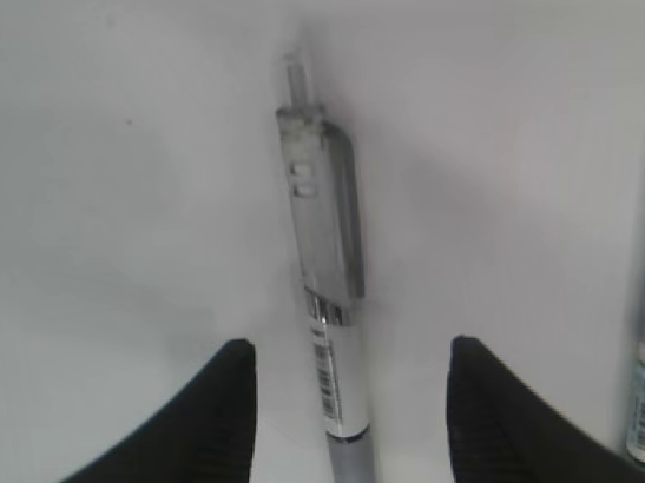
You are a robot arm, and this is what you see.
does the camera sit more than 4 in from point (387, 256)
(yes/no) Yes.
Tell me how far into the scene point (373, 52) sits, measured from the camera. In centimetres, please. 12.3 cm.
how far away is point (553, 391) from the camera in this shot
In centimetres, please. 15.3 cm.
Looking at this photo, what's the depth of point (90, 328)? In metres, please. 0.145 m.
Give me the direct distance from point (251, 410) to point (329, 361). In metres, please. 0.035 m.
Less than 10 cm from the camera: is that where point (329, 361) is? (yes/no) No.
